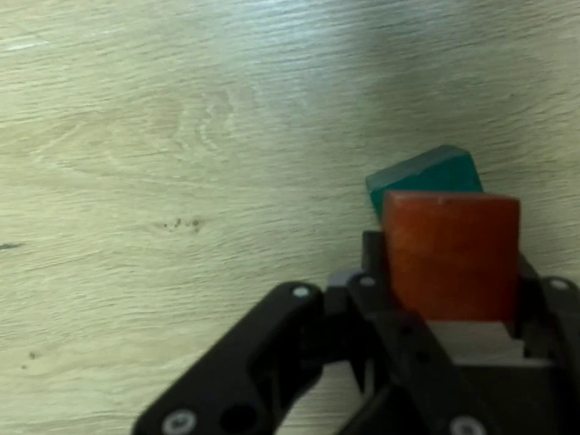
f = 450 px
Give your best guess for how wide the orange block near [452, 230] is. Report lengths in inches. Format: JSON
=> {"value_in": 1.6}
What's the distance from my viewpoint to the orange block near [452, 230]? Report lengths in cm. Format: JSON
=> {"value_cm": 13.7}
